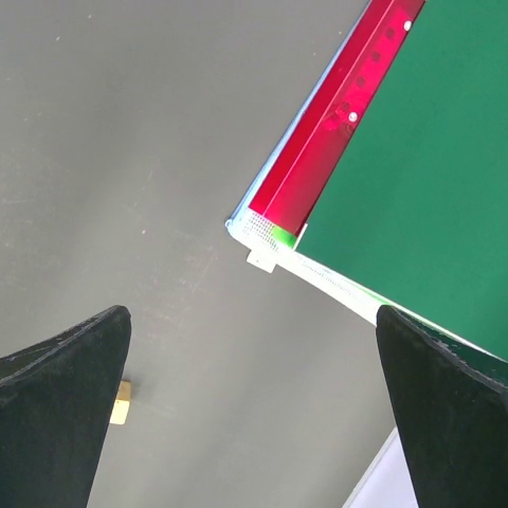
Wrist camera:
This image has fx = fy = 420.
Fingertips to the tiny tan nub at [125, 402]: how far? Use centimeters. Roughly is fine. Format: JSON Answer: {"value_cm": 25}
